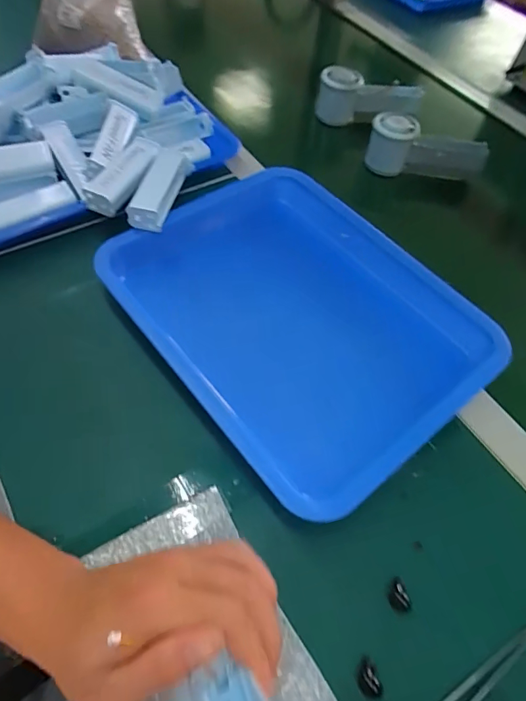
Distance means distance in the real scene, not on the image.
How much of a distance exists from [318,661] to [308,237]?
402 mm

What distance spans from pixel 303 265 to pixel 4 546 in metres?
0.402

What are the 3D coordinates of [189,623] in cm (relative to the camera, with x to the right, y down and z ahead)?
(-3.6, 13.4, 22.0)

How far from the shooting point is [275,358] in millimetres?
563

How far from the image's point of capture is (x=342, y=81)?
0.611 metres

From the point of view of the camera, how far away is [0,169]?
0.465m

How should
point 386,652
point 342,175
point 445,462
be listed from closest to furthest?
point 386,652, point 445,462, point 342,175

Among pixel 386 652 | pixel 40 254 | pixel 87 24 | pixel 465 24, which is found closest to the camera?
pixel 386 652

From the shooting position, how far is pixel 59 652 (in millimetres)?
229

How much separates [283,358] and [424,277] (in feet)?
0.636

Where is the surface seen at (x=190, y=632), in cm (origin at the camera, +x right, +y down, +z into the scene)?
(-3.5, 13.6, 21.5)

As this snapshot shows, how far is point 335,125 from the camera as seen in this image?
2.195 ft

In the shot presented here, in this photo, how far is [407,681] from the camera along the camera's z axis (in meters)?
0.285

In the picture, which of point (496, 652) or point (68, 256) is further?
point (68, 256)

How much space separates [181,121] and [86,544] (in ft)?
1.587

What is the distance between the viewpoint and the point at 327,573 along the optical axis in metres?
0.320

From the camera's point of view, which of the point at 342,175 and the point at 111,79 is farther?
the point at 342,175

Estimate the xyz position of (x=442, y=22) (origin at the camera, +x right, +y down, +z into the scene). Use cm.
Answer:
(41.4, -75.4, 102.8)

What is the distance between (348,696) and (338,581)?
0.212 feet

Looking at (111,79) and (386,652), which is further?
(111,79)

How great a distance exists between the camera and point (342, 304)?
534mm

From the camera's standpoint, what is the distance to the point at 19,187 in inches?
18.32

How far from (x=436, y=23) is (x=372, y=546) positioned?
3.865 feet
